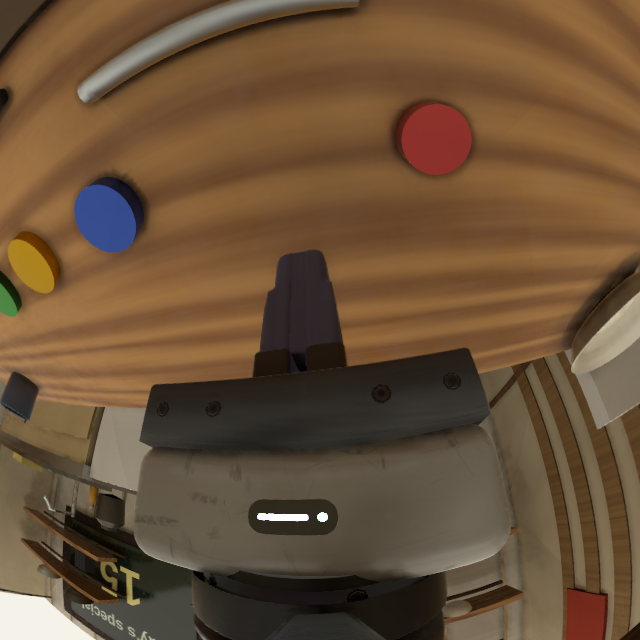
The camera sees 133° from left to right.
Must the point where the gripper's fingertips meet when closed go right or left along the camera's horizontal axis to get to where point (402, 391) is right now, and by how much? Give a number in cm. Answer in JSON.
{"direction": "right", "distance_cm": 2.5}

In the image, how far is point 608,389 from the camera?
0.935 feet

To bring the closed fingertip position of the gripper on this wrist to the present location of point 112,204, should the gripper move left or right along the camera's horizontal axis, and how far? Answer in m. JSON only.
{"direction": "left", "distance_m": 0.120}

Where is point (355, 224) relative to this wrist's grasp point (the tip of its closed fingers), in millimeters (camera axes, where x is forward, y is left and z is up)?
(34, -28, 42)

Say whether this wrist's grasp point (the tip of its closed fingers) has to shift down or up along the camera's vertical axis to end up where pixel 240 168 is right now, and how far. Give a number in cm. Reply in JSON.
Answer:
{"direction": "up", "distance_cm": 6.6}

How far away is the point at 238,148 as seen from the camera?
0.400 ft

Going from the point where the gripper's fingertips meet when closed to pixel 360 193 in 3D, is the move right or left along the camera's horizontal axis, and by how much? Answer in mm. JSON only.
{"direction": "right", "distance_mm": 29}

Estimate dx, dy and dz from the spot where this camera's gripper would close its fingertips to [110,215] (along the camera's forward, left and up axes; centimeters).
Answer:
(-0.2, 12.5, 4.7)

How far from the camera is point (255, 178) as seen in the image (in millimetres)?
137

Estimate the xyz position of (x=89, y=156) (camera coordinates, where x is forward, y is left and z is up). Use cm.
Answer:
(10.4, 14.1, 10.0)

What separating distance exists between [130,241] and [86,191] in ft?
0.15

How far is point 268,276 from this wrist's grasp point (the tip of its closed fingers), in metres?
0.07

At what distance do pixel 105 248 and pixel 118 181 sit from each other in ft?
0.16

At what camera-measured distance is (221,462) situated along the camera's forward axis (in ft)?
0.18

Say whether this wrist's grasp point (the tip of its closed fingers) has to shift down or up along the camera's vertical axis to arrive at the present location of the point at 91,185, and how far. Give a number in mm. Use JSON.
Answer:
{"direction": "up", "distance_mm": 62}

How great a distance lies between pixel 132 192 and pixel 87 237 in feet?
0.17

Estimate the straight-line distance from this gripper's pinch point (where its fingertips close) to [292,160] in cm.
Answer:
6.9

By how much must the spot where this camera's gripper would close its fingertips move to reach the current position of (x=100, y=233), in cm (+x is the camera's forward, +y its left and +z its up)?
(0.6, 14.1, 4.0)

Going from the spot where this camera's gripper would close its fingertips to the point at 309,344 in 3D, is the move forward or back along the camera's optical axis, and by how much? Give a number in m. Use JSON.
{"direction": "back", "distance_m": 0.048}

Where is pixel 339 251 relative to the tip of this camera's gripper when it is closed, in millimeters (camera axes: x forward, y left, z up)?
(50, -19, 28)
